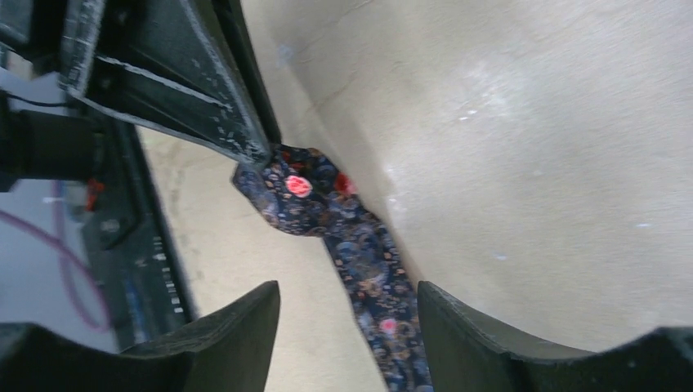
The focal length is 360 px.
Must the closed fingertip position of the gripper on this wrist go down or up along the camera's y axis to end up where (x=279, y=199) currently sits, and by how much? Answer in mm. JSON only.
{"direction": "up", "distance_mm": 36}

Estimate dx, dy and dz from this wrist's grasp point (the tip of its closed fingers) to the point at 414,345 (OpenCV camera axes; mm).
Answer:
(35, 41, 41)

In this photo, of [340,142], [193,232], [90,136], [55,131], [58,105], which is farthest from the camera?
[58,105]

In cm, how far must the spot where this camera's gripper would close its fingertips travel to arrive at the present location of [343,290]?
7.8

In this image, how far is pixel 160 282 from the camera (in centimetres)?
32.0

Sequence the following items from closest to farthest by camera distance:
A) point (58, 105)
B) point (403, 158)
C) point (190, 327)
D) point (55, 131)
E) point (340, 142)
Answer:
point (190, 327) < point (403, 158) < point (340, 142) < point (55, 131) < point (58, 105)

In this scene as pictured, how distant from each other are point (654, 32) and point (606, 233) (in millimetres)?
84

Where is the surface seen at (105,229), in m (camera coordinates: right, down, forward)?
(-0.254, 0.029, 0.360)

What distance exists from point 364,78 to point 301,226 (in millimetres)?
96

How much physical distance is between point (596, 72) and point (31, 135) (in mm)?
416

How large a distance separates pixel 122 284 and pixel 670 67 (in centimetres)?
43.4

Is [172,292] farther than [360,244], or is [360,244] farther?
[172,292]

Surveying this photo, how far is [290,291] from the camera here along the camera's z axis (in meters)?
0.245

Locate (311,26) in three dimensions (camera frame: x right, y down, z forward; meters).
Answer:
(-0.027, -0.115, 0.233)

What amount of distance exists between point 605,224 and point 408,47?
0.132 metres

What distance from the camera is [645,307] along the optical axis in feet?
0.474

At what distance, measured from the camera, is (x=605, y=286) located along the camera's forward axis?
0.497 ft

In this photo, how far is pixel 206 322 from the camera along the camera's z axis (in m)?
0.091

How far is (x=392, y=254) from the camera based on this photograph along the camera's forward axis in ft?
0.653

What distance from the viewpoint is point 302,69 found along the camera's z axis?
0.237 metres

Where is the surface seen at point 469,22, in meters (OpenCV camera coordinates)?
(0.060, -0.091, 0.180)

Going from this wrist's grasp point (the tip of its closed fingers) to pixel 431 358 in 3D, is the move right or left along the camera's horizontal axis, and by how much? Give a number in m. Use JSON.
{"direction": "right", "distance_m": 0.027}

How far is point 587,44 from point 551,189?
2.57 inches

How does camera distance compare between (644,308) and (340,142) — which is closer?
(644,308)

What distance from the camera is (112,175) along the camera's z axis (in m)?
0.349

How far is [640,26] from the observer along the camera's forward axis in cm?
14.4
